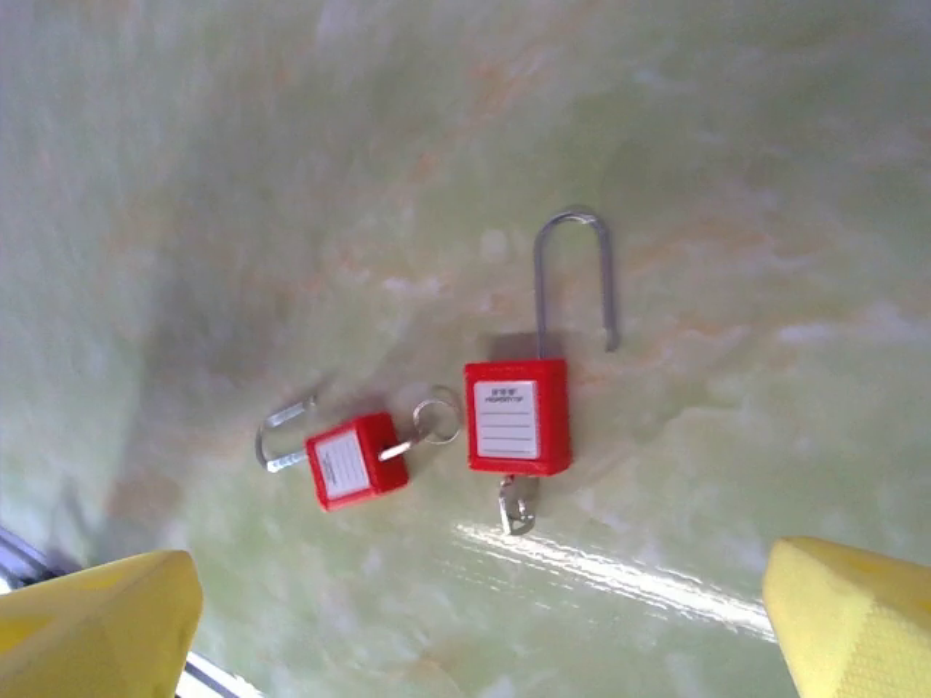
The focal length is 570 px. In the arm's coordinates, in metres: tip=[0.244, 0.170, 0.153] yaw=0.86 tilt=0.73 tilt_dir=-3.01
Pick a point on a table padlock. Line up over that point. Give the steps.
Table padlock: at (515, 399)
Spot straight below the gripper: (688, 451)
Offset right in the image ≈ -0.059 m
Offset up in the image ≈ 0.020 m
Image right, in the arm's axes = (cos(yaw), sin(yaw)) = (cos(0.86), sin(0.86)) = (0.652, 0.758)
Image up, in the arm's axes = (-sin(yaw), cos(yaw)) = (-0.758, 0.652)
Move = offset right × image right + offset up × image up = -0.059 × (0.652, 0.758) + 0.020 × (-0.758, 0.652) = (-0.054, -0.032) m
Goal = tip + move = (0.244, 0.170) + (-0.054, -0.032) = (0.190, 0.138) m
Distance to move = √((-0.054)² + (-0.032)²) = 0.063 m
Already lined up (within 0.02 m)? 0.063 ≥ 0.02, so no
